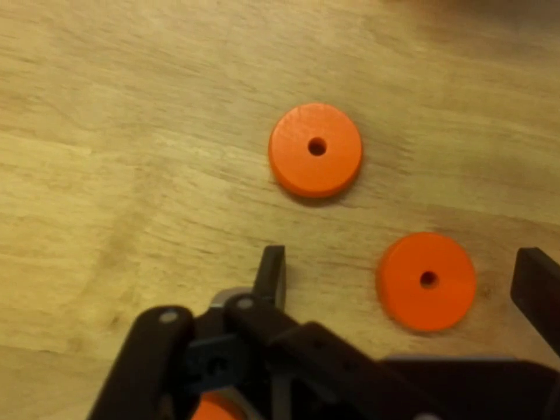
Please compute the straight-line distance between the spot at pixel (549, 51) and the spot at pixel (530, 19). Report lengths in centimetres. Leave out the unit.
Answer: 1.6
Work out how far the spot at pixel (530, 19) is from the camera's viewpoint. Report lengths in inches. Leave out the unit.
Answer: 7.0
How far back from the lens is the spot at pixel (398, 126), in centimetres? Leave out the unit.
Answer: 17.3
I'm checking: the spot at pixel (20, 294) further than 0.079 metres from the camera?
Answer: Yes.
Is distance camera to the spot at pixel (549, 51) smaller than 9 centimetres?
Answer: No.
